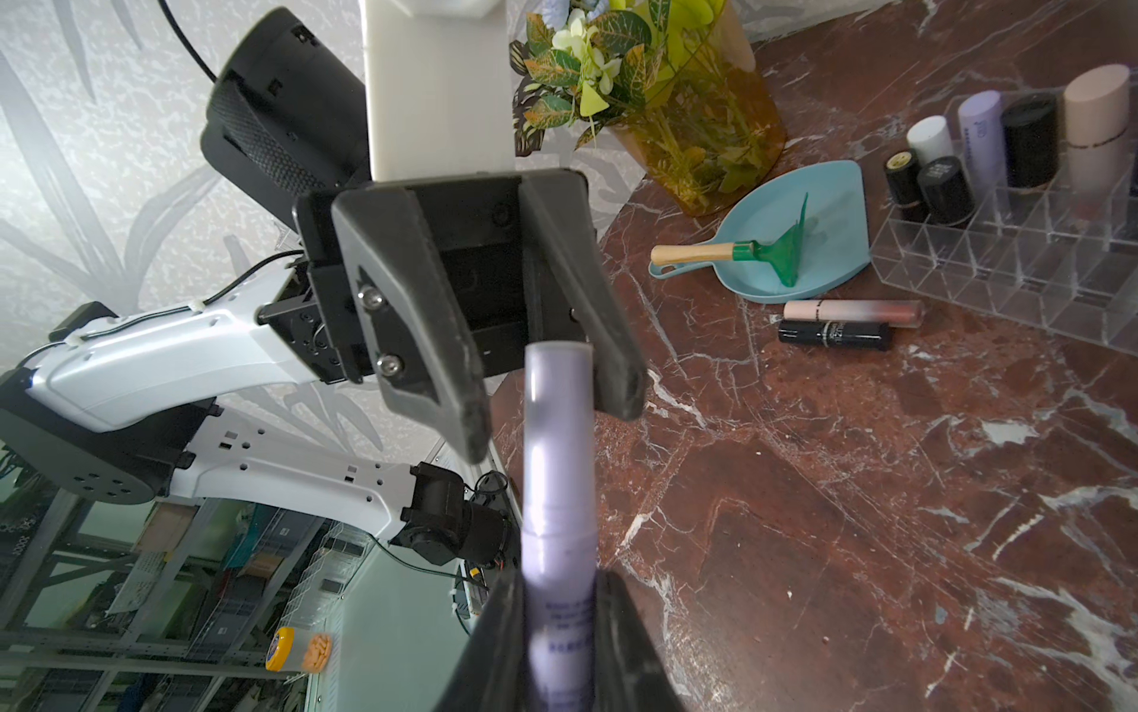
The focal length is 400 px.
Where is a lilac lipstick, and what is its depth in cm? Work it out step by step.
Pixel: (557, 461)
Opposite edges: (522, 526), (597, 526)
Size in the image = 597 - 522 = 75 px
Real size ≈ 1.7 cm
Distance from the camera = focal length × real size / size in the image = 400 × 1.7 / 75 = 9.1 cm
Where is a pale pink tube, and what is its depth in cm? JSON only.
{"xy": [852, 311], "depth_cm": 31.5}
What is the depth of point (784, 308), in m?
0.38
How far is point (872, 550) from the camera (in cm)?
25.7
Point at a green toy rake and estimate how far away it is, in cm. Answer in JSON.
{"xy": [776, 250], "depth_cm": 39.6}
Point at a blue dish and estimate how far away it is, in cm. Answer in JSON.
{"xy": [831, 204], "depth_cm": 38.5}
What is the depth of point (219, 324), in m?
0.23
